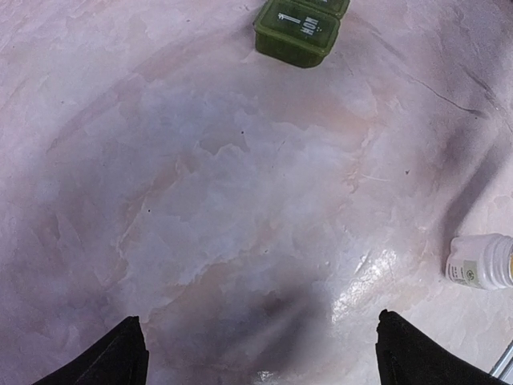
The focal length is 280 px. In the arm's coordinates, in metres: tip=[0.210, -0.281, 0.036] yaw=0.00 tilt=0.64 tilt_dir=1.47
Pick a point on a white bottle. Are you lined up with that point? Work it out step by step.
White bottle: pixel (479, 262)
Going straight down, the gripper lands at: (255, 313)
Error right in the picture ≈ 0.104 m
Error up in the picture ≈ 0.017 m
Picture right, in the arm's axes = (cos(yaw), sin(yaw)) = (cos(0.00), sin(0.00)) = (1.000, 0.000)
Picture up, in the arm's axes = (-sin(yaw), cos(yaw)) = (0.000, 1.000)
Move = error right * picture right + error up * picture up = 0.104 * (1.000, 0.000) + 0.017 * (0.000, 1.000) = (0.104, 0.017) m
Target = tip + move = (0.210, -0.281) + (0.104, 0.017) = (0.314, -0.264) m
Distance to move = sqrt(0.104^2 + 0.017^2) = 0.105 m
Lined up (within 0.02 m)? 0.105 >= 0.02, so no
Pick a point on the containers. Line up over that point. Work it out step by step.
Containers: pixel (298, 30)
Going straight down, the gripper lands at: (255, 313)
Error right in the picture ≈ 0.023 m
Error up in the picture ≈ 0.133 m
Picture right, in the arm's axes = (cos(yaw), sin(yaw)) = (cos(0.00), sin(0.00)) = (1.000, 0.000)
Picture up, in the arm's axes = (-sin(yaw), cos(yaw)) = (0.000, 1.000)
Move = error right * picture right + error up * picture up = 0.023 * (1.000, 0.000) + 0.133 * (0.000, 1.000) = (0.023, 0.133) m
Target = tip + move = (0.210, -0.281) + (0.023, 0.133) = (0.233, -0.148) m
Distance to move = sqrt(0.023^2 + 0.133^2) = 0.135 m
Already lined up (within 0.02 m)? 0.135 >= 0.02, so no
